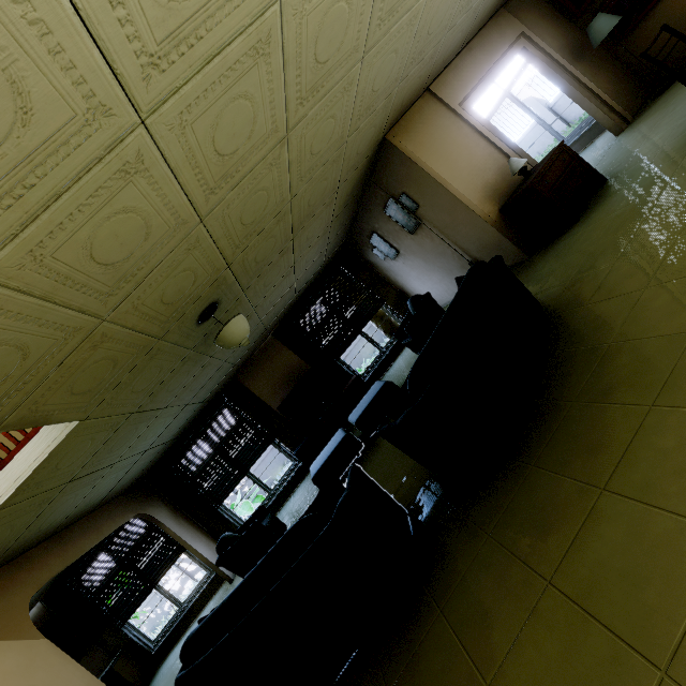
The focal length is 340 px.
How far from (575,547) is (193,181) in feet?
9.53

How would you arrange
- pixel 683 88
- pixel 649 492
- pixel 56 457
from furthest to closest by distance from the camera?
pixel 683 88
pixel 56 457
pixel 649 492

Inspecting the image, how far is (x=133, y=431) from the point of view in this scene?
4.68 meters

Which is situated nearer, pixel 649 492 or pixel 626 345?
pixel 649 492

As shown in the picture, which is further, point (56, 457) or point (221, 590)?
point (221, 590)

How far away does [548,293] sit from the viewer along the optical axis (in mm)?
3695

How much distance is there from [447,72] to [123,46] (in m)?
5.47

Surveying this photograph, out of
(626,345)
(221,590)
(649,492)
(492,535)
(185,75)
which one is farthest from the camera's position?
(221,590)

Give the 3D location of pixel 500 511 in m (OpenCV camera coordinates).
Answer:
(0.96, 1.03, 2.10)

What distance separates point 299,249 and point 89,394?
343cm

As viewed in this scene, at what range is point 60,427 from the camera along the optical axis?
3137mm

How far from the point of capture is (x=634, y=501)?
58.4 inches

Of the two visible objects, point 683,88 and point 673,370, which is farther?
point 683,88

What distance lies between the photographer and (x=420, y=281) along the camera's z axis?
7.83 m

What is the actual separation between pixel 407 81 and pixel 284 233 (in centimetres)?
245

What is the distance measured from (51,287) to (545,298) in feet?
13.6

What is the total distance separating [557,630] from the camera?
4.54ft

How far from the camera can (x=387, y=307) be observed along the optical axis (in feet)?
29.0

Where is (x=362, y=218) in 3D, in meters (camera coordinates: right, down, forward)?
(0.42, -2.64, 7.25)

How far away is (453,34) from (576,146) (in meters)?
4.30

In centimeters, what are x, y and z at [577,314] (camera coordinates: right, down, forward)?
(198, -24, 291)

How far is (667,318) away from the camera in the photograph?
2.03 meters

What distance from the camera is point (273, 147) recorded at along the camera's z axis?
2746 mm
